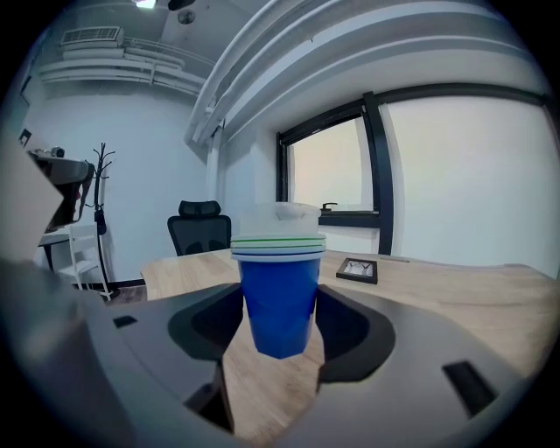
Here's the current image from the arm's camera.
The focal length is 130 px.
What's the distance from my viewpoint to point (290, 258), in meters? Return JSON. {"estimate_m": 0.067}
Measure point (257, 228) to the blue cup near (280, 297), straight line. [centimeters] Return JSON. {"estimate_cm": 4.2}
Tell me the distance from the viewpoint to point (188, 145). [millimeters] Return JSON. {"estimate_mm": 1584}
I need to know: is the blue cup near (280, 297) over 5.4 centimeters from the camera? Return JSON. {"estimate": true}
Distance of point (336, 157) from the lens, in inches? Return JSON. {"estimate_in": 37.6}
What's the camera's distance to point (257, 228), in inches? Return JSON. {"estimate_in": 2.9}
